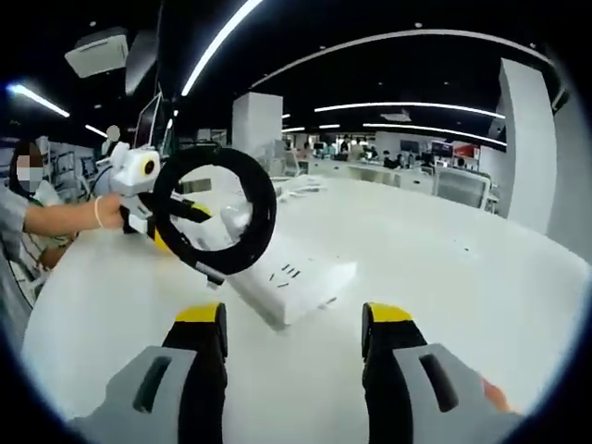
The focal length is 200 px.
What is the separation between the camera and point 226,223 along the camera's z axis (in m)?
0.15

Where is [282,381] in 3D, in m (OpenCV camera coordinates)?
(-0.008, 0.102, 0.093)

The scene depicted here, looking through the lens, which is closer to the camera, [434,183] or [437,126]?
[434,183]

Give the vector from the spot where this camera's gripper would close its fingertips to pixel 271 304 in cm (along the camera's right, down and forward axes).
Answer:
(-2.8, 0.6, 0.6)

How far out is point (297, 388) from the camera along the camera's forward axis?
8.8 cm

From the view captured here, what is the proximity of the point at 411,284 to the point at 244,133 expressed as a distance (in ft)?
15.59

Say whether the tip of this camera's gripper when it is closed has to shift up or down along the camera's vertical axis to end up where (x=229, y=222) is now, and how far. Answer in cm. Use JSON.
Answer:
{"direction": "up", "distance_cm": 5.4}

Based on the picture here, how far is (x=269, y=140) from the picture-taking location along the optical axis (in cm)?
443.2

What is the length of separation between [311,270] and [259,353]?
0.250 ft

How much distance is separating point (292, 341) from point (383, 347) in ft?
0.28

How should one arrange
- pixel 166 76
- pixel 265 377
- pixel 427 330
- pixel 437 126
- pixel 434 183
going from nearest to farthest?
1. pixel 265 377
2. pixel 427 330
3. pixel 434 183
4. pixel 166 76
5. pixel 437 126

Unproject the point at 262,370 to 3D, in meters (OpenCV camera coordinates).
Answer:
(-0.021, 0.099, 0.100)

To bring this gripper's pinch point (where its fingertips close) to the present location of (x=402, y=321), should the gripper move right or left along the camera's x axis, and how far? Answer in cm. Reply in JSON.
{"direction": "right", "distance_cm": 4.2}

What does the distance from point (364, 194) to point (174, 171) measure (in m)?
0.59

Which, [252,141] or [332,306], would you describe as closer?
[332,306]

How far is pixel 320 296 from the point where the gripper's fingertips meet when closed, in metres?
0.02

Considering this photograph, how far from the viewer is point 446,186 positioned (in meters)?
1.05

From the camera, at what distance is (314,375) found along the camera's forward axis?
0.10m

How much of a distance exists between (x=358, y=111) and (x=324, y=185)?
491.5 centimetres

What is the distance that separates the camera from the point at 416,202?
55.8 centimetres

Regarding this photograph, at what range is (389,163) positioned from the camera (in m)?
2.60

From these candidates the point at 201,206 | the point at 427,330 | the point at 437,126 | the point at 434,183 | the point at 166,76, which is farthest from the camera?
the point at 437,126

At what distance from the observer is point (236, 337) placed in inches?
4.94

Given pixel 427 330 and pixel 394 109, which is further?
pixel 394 109

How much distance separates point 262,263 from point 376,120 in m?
5.52

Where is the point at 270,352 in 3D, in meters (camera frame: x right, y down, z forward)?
(-0.017, 0.094, 0.115)

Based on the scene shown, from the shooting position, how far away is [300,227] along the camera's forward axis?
33.5 centimetres
